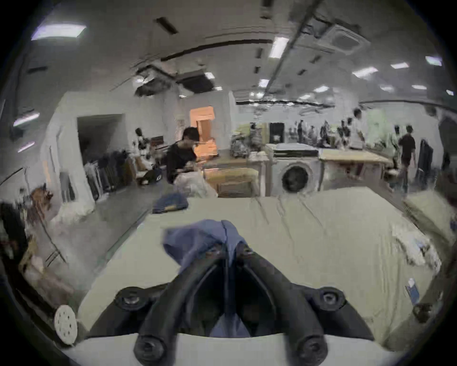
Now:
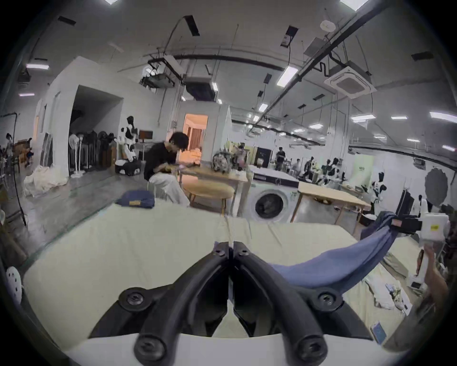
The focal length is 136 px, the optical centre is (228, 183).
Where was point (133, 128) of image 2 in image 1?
[143, 139]
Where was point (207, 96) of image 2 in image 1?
[206, 87]
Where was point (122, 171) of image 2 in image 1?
[145, 181]
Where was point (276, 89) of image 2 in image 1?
[271, 62]
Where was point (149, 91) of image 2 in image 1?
[147, 99]
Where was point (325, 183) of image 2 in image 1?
[344, 145]
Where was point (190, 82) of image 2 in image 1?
[184, 79]
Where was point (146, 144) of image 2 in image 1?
[161, 149]
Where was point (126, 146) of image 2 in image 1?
[142, 157]
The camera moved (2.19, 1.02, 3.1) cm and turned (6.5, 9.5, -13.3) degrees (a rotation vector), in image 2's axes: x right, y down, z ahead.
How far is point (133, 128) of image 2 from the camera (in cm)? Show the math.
Match in image 1: (143, 139)
Lens distortion: too large to triangulate
Estimated depth ~ 273.8 cm
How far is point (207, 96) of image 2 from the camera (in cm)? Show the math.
Match in image 1: (206, 87)
Lens distortion: too large to triangulate
Estimated depth ~ 511.2 cm
